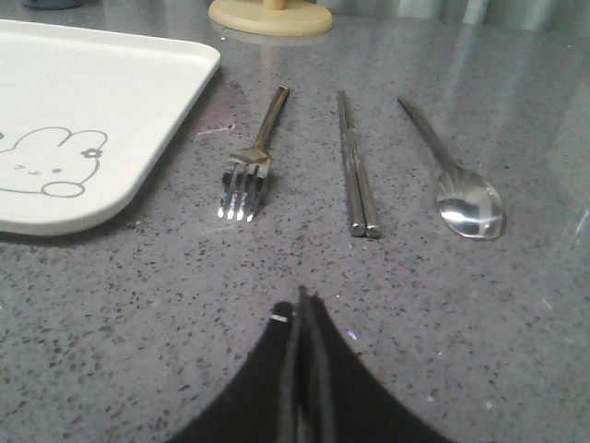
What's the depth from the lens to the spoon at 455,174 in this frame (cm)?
26.7 cm
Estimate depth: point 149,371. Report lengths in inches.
6.0 in
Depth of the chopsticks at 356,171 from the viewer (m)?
0.265 m
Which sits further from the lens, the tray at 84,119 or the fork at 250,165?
The tray
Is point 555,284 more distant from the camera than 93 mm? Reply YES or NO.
YES
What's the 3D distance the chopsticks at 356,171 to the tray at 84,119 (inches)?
6.9 in
